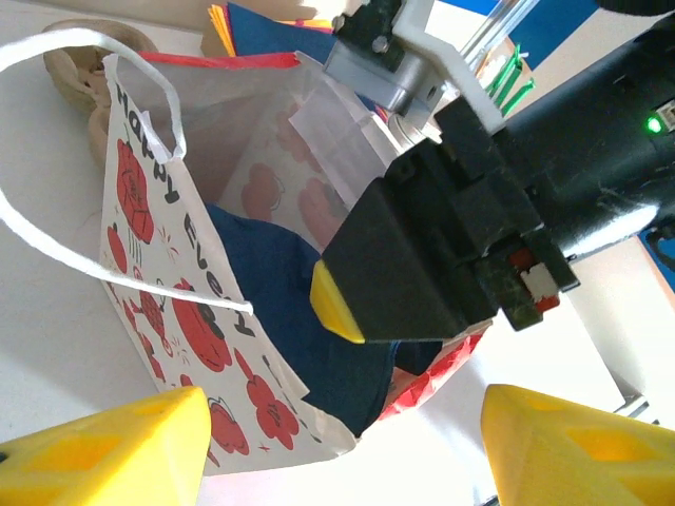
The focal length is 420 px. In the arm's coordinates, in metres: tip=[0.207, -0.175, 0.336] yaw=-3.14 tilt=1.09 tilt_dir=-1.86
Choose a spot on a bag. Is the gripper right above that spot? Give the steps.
Bag: pixel (245, 108)
Spot straight below the gripper: (156, 485)
Gap right in the image ~ -0.017 m (as if seen from straight overhead; perspective puts the point's pixel right of the landing spot)
Gap up in the image ~ 0.217 m
Image right, in the arm's axes = (cos(yaw), sin(yaw)) = (cos(-3.14), sin(-3.14)) = (-1.000, -0.002)
Image up, in the arm's axes = (-sin(yaw), cos(yaw)) = (0.002, -1.000)
Move = gap right * image right + gap up * image up = -0.017 * (-1.000, -0.002) + 0.217 * (0.002, -1.000) = (0.017, -0.217) m
Goal = tip + move = (0.207, -0.175) + (0.017, -0.217) = (0.224, -0.392) m
Distance to move = sqrt(0.017**2 + (-0.217)**2) = 0.218 m
Lined up (within 0.02 m)? 0.218 >= 0.02, so no
